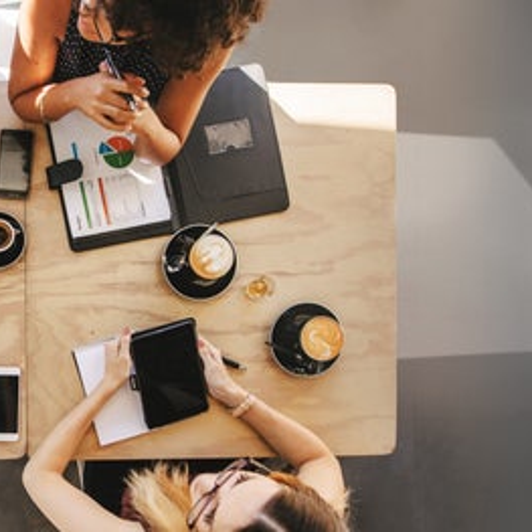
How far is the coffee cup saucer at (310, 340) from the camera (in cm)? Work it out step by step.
Opposite edges: (267, 342), (344, 342)
Physical size ≈ 14.9 cm
Size in the image = 344 − 267 = 77 px
Focal length ≈ 860 px
Depth = focal length × physical size ÷ size in the image = 860 × 14.9 ÷ 77 = 166.4 cm
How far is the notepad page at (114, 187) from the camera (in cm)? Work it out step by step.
Opposite edges: (77, 111), (101, 234)
Physical size ≈ 24.0 cm
Size in the image = √((101 − 77)² + (234 − 111)²) = 125 px
Depth = focal length × physical size ÷ size in the image = 860 × 24.0 ÷ 125 = 165.1 cm
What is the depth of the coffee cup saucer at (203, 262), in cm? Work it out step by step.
Opposite edges: (198, 224), (198, 300)
Physical size ≈ 14.5 cm
Size in the image = 300 − 224 = 76 px
Depth = focal length × physical size ÷ size in the image = 860 × 14.5 ÷ 76 = 164.1 cm
